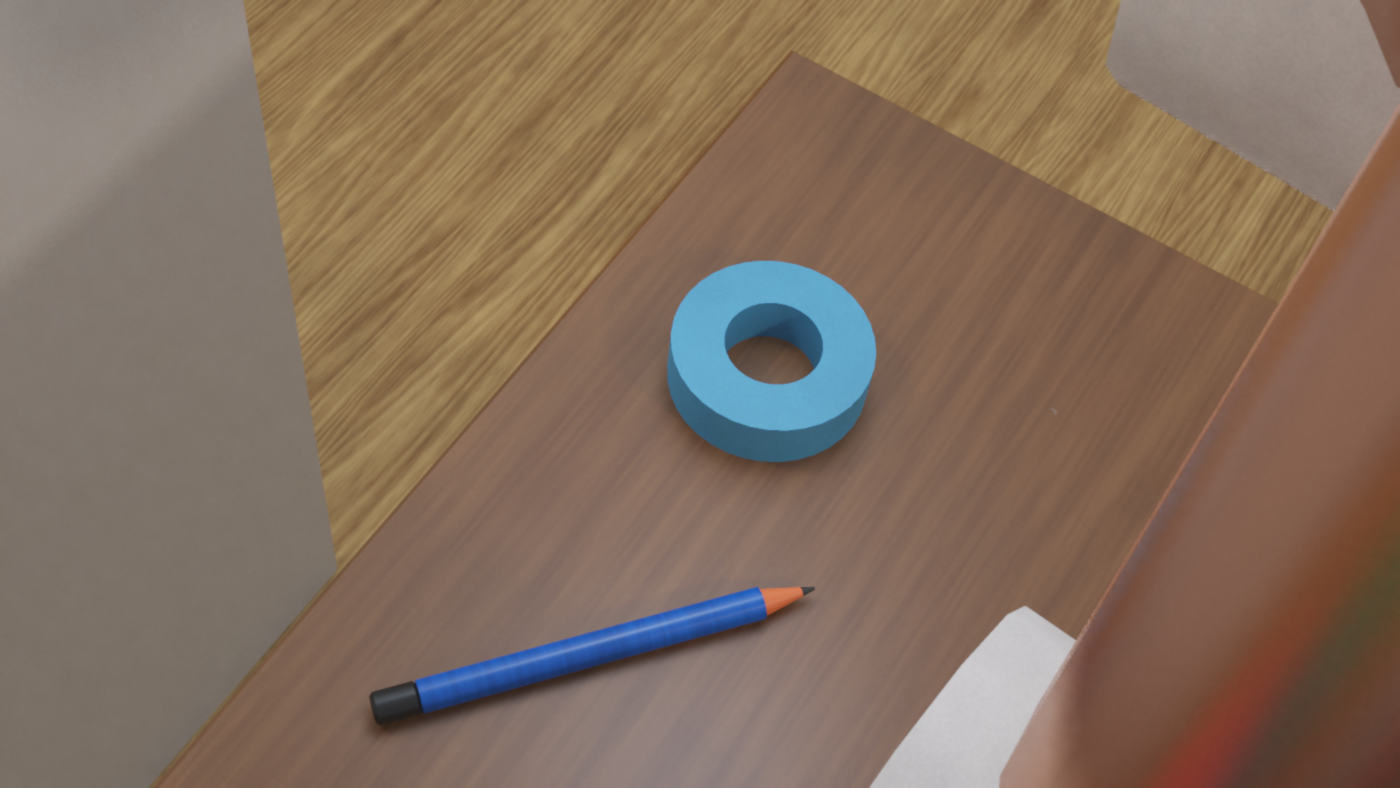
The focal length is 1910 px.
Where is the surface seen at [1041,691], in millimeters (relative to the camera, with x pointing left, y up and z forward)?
(-65, -57, 366)

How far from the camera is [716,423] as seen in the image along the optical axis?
60.1cm

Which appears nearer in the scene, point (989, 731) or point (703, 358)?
point (989, 731)

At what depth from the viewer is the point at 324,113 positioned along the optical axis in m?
1.65

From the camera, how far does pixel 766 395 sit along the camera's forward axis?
0.60m

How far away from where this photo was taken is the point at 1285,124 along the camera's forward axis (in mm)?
358

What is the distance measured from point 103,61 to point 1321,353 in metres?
0.71

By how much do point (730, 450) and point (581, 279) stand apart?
0.97m

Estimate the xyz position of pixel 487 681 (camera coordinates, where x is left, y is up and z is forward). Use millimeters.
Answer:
(61, -83, 551)

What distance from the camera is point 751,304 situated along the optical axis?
620 millimetres

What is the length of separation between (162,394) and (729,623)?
571mm

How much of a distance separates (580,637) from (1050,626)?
7.78 inches

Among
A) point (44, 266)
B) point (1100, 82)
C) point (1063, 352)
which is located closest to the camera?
point (1063, 352)

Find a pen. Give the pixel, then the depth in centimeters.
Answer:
(578,653), 55.7 centimeters

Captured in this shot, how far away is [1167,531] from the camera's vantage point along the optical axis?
0.29 m

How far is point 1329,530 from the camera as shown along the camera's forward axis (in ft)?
0.82

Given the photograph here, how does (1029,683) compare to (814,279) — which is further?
(814,279)

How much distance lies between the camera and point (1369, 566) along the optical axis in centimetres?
24.7
